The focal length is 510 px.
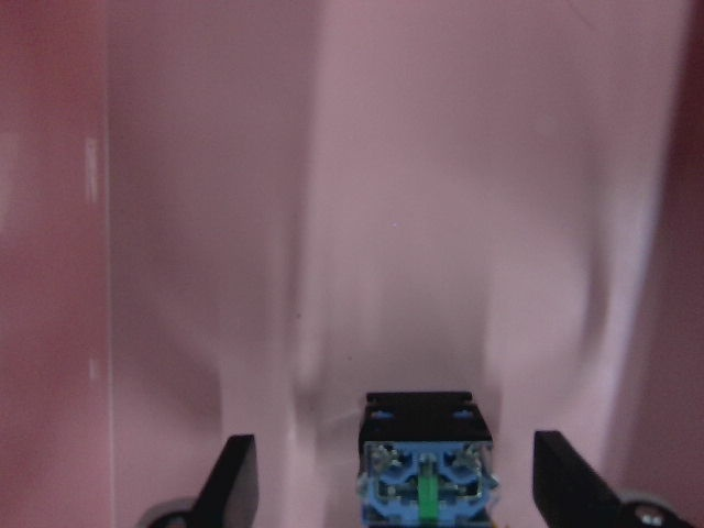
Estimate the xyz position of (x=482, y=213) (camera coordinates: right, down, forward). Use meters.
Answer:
(0.036, -0.015, 0.145)

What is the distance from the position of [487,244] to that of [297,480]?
0.312 ft

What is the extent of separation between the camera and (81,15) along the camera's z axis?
0.13 meters

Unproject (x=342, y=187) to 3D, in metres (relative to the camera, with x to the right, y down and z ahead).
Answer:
(-0.003, -0.022, 0.144)

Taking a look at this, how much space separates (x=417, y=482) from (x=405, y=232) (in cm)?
6.7

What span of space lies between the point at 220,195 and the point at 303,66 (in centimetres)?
4.2

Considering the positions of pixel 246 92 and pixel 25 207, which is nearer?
pixel 25 207

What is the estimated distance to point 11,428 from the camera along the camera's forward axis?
12.0 centimetres

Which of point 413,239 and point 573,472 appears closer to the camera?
point 573,472

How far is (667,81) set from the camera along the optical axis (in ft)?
0.45

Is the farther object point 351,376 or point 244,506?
point 351,376

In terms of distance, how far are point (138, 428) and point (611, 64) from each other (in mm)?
174

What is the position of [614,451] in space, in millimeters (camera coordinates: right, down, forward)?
(81, 58, 158)

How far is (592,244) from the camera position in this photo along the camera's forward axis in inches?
5.72

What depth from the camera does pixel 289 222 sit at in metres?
0.15

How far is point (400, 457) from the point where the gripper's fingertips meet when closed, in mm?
31

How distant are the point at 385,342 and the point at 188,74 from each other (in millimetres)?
94

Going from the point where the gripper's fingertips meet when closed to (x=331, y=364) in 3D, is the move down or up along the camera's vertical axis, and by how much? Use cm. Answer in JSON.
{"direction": "up", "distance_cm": 2.8}

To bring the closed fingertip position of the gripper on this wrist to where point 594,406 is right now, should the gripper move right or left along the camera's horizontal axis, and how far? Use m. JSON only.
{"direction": "right", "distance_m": 0.061}

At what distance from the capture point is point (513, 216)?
144 mm

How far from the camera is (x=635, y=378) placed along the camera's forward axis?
0.15 meters

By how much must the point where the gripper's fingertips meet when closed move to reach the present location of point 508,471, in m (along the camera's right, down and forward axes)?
(0.037, 0.007, 0.000)

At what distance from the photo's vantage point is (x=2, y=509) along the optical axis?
12.0 centimetres

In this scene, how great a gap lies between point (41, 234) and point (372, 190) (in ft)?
0.28

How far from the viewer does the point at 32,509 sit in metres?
0.13
